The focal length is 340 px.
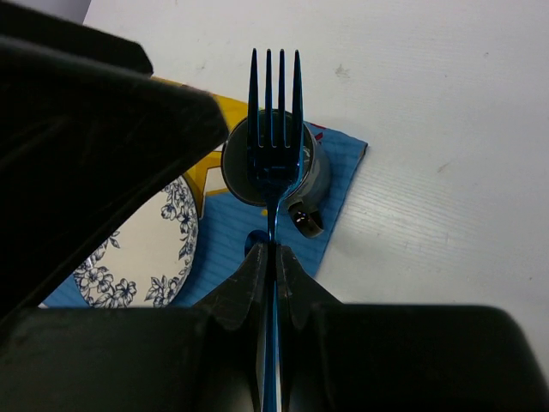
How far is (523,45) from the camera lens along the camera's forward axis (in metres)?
0.311

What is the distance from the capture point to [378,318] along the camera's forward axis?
33 mm

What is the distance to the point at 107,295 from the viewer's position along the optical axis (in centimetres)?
43.9

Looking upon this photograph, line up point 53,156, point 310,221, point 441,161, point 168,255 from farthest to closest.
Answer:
point 168,255, point 441,161, point 310,221, point 53,156

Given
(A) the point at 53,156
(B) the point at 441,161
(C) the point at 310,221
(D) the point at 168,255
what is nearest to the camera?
(A) the point at 53,156

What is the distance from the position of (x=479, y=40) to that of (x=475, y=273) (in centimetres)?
22.4

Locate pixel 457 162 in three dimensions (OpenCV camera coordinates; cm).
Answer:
(17.6, -4.0, 31.6)

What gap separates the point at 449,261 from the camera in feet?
1.003

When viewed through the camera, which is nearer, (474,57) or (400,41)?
(474,57)

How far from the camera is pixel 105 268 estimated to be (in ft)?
1.491

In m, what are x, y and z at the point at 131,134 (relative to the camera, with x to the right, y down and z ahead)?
(-0.030, -0.015, 0.072)

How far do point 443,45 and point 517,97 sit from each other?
0.088 meters

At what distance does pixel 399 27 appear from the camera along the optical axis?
359 millimetres

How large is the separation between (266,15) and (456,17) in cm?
22.0

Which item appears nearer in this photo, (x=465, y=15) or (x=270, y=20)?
(x=465, y=15)

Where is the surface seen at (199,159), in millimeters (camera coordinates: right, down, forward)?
(-18, -11, 85)

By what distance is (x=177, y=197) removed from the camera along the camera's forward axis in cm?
42.5

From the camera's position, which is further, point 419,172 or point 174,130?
point 419,172

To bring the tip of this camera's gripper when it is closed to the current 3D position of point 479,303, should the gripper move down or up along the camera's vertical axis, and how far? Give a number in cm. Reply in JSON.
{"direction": "down", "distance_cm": 6.5}

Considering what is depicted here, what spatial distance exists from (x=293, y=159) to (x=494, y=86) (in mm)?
282

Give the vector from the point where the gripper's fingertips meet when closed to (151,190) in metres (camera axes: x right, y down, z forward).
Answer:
(-0.029, -0.024, -0.068)

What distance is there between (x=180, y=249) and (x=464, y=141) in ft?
1.076

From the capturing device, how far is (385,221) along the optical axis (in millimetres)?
333

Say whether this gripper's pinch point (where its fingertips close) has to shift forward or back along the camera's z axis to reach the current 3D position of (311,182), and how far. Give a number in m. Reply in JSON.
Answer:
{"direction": "forward", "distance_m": 0.150}

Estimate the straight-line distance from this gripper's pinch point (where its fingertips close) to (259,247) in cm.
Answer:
1.4

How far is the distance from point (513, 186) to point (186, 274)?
0.335 metres

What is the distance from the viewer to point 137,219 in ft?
1.461
